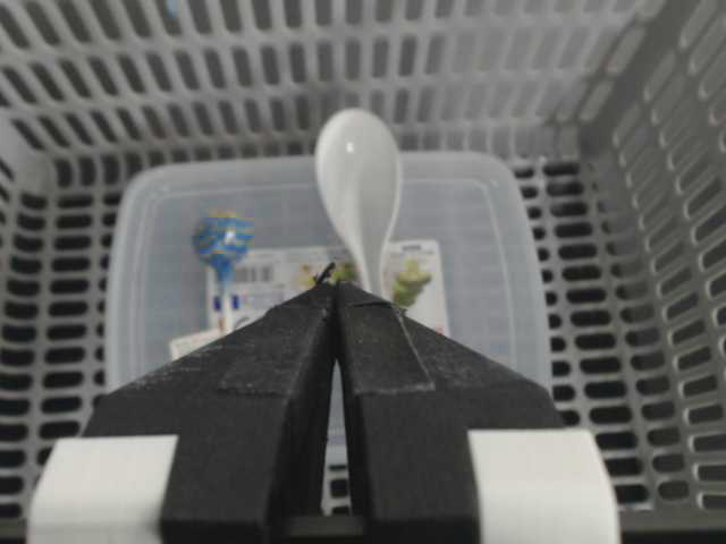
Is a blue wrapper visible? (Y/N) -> Y
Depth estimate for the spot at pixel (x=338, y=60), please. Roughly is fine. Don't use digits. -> forty-one centimetres
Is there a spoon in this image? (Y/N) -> Y
